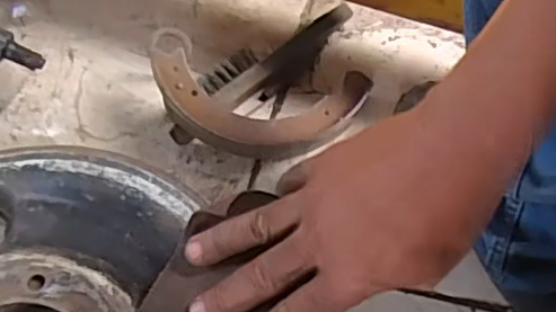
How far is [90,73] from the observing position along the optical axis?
798mm

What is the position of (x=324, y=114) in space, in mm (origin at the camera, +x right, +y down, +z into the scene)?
(48, -43, 711)

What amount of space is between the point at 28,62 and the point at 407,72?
383mm

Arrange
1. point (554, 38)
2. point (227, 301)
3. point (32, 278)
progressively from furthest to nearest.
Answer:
point (32, 278) > point (227, 301) > point (554, 38)

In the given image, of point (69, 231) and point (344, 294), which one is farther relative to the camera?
point (69, 231)

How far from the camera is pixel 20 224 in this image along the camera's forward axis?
0.41 meters

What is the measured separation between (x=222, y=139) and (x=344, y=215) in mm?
393

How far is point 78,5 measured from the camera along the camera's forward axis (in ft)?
2.75

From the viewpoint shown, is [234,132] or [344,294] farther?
[234,132]

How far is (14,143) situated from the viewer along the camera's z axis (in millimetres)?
773

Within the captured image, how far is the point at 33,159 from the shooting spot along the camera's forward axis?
40.9cm

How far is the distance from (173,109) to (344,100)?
17.4 centimetres

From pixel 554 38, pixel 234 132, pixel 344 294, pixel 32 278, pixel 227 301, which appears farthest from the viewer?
pixel 234 132

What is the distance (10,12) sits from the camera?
833mm

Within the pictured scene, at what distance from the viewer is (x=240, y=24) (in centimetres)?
80.8

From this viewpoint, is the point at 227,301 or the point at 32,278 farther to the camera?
the point at 32,278

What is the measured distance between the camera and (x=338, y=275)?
31.1cm

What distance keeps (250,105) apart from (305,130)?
8.4 centimetres

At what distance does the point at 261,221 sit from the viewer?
0.35 m

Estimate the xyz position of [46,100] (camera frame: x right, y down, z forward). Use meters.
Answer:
(-0.255, -0.061, 0.791)

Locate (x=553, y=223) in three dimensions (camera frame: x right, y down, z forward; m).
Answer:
(0.216, 0.053, 0.527)

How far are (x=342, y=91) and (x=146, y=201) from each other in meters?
0.36

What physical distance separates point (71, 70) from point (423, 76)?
15.51 inches
